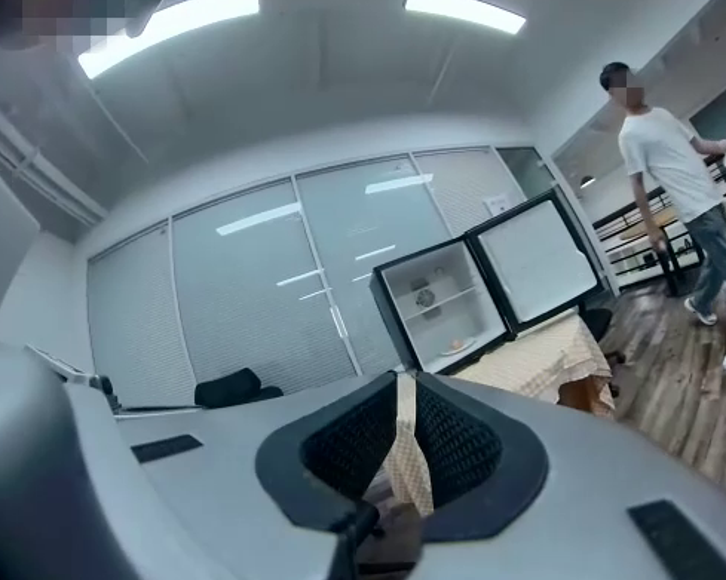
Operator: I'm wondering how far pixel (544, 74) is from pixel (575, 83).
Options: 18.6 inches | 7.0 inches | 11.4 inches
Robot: 18.6 inches
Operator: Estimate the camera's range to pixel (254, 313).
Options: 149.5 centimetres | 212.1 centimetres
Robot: 149.5 centimetres
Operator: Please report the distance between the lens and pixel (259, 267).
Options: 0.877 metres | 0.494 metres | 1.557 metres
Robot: 1.557 metres
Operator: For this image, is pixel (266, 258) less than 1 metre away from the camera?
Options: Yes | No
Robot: No
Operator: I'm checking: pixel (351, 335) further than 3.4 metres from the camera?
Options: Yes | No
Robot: No
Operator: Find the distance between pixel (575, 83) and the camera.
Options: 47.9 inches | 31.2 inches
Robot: 47.9 inches
